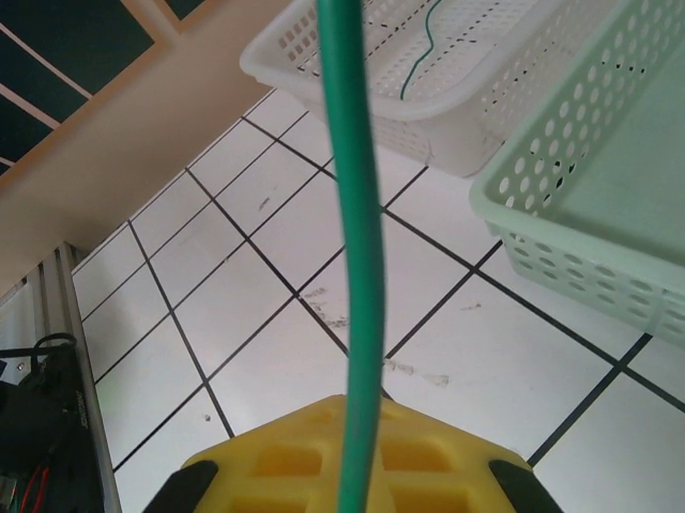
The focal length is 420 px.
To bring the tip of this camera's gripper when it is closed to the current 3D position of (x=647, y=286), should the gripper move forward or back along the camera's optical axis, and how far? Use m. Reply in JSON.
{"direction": "forward", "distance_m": 0.082}

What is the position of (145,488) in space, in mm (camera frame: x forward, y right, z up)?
(305, -144, -166)

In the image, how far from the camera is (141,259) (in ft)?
1.566

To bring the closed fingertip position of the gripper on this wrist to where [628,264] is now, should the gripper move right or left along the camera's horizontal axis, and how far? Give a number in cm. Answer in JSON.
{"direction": "right", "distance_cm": 10.8}

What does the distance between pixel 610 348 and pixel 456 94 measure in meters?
0.158

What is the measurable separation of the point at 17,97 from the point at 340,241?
1.431ft

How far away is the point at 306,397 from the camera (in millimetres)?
287

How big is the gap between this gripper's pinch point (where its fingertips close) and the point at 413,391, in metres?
0.174

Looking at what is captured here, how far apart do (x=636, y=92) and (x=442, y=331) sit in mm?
209

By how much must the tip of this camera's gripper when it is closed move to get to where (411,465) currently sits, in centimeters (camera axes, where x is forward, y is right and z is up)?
(-2.2, 1.0, 0.0)

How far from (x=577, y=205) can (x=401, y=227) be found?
12.2 cm

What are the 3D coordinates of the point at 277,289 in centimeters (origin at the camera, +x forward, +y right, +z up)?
(35.6, -5.4, -2.4)

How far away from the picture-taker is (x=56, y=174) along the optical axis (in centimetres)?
54.7

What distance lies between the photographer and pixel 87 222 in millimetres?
595

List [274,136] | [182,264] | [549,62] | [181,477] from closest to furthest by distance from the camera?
[181,477], [549,62], [182,264], [274,136]

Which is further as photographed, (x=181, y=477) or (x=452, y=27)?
(x=452, y=27)

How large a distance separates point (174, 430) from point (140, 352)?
100mm

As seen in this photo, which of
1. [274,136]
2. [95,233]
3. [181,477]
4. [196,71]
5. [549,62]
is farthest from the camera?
[95,233]

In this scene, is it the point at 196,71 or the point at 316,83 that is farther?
the point at 196,71

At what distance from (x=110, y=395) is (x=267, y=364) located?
0.550 feet

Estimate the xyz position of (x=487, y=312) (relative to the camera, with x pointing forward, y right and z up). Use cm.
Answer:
(26.3, 9.1, -3.2)

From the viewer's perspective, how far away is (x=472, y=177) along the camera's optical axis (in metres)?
0.326

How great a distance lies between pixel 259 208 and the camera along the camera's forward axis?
0.429m

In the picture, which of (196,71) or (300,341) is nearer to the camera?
(300,341)

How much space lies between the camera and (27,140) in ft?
1.681

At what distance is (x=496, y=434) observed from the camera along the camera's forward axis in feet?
0.734

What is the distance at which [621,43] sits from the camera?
246mm
